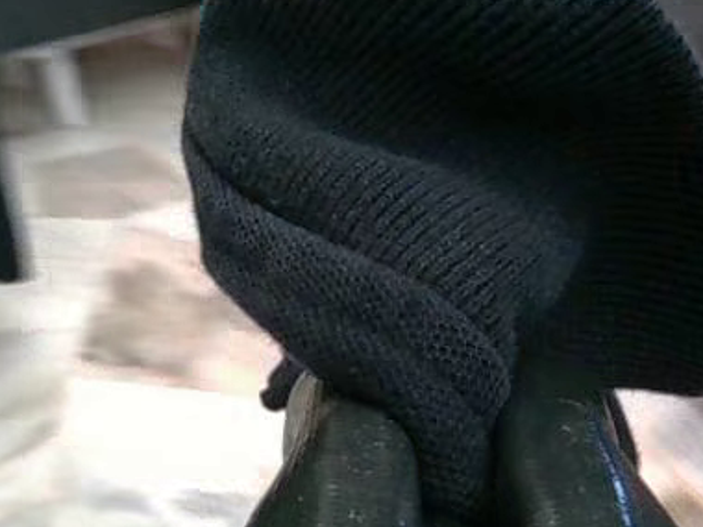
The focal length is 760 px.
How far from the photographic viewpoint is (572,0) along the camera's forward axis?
0.239 feet

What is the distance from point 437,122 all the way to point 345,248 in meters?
0.018

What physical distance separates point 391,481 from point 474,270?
0.025m

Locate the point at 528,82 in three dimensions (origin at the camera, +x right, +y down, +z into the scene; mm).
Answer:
(18, -19, 78)

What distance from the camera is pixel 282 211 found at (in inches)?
3.21

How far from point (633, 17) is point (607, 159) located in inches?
0.60

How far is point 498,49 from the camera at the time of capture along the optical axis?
7.7cm

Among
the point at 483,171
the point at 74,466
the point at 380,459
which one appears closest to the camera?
the point at 380,459

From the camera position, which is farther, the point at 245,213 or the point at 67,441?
the point at 67,441

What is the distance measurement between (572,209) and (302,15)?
0.120 feet

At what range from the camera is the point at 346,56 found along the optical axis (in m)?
0.083

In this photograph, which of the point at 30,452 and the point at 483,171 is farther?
the point at 30,452

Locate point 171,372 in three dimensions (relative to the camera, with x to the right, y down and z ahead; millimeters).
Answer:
(-245, 150, 1009)

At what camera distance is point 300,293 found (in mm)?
77

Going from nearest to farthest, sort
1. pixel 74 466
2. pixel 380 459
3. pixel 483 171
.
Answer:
pixel 380 459 → pixel 483 171 → pixel 74 466

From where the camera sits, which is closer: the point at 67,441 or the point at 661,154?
the point at 661,154

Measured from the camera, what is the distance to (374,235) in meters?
0.077

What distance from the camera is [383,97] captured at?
0.083 metres

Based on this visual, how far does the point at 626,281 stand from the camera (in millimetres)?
87

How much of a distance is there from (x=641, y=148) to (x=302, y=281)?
3.9 centimetres

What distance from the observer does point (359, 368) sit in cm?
7.0

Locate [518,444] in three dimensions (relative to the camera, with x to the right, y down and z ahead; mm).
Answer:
(15, 16, 65)

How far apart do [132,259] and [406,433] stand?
1184 mm
